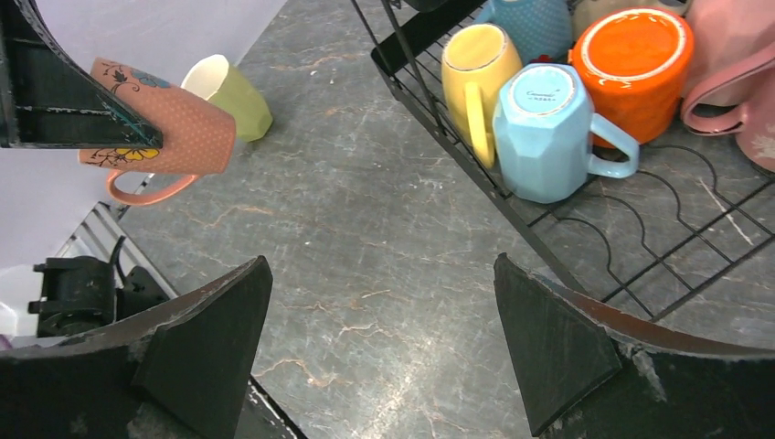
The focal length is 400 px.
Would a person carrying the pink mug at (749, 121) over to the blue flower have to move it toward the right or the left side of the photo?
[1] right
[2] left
2
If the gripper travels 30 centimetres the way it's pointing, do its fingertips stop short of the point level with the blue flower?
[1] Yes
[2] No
2
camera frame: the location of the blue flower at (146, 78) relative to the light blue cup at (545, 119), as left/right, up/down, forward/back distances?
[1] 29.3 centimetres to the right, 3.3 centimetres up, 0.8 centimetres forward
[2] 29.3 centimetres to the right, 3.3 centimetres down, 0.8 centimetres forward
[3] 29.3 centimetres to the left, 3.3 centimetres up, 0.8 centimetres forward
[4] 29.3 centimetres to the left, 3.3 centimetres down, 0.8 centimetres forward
3
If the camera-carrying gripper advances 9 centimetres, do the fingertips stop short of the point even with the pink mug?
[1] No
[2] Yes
2
